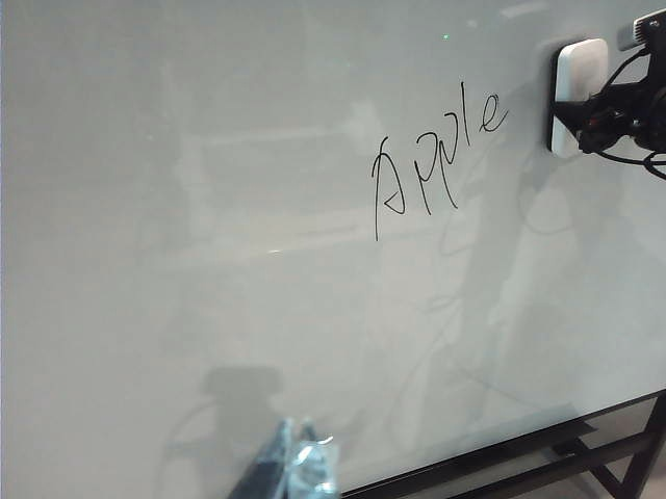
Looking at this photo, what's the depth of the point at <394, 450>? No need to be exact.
29 inches
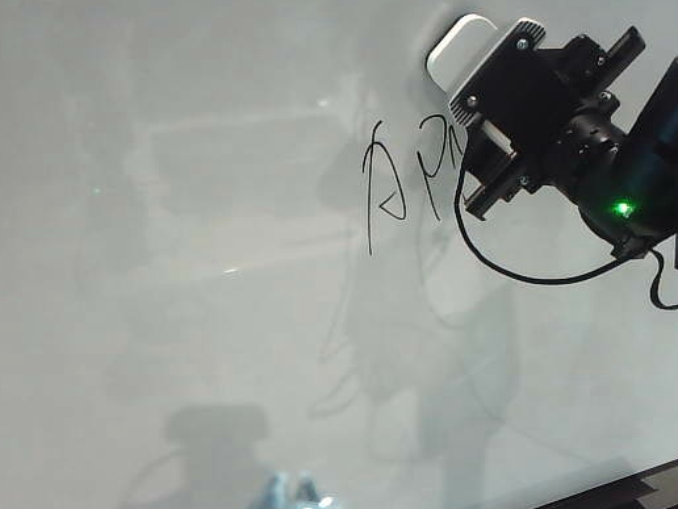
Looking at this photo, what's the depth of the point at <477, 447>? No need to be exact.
28 inches
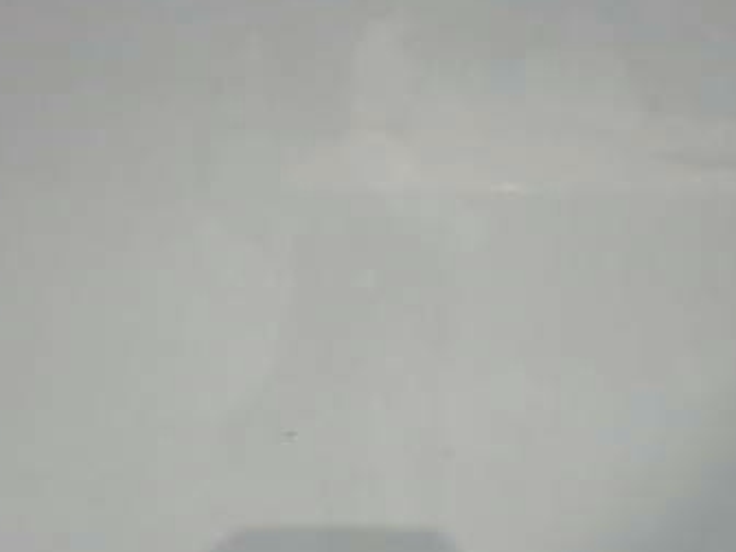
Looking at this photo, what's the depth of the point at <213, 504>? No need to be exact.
10 inches
